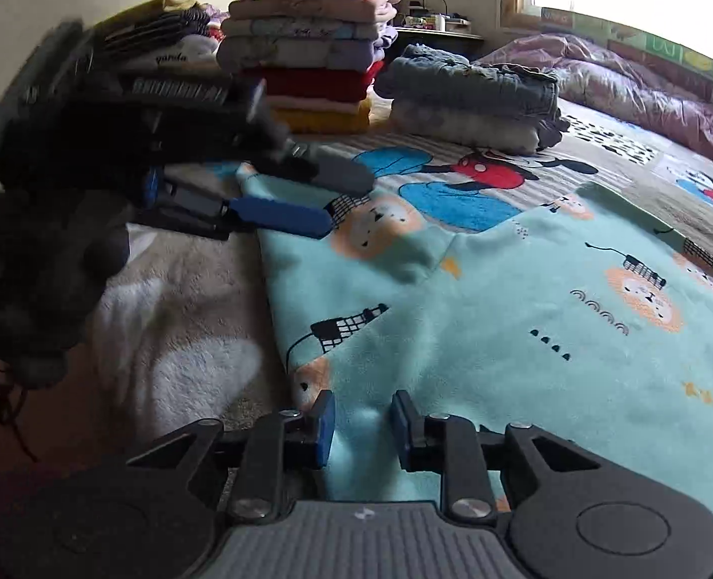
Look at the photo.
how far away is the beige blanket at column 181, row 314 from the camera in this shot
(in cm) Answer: around 20.2 centimetres
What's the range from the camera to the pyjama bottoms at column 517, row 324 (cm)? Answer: around 17.9 centimetres
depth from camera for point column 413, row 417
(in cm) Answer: around 10.4 centimetres
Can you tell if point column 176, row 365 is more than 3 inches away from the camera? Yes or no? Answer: yes
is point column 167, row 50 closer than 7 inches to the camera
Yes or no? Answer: no
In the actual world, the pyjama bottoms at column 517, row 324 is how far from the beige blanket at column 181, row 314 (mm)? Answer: around 187 millimetres
